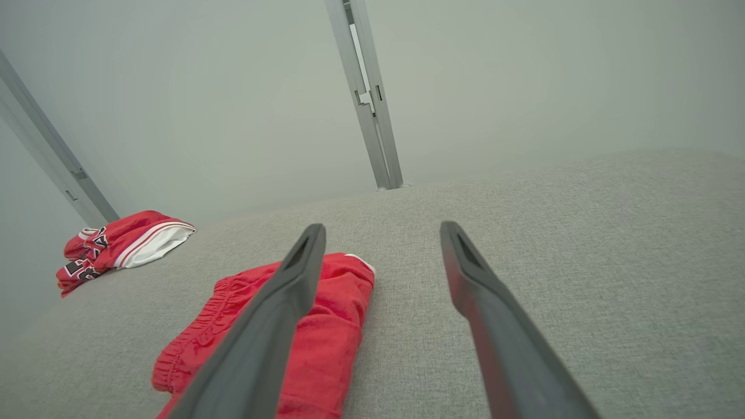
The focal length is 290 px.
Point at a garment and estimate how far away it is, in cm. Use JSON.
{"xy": [132, 240], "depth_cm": 48.3}
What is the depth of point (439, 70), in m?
0.640
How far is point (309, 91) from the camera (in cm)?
70.5
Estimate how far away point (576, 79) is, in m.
0.606
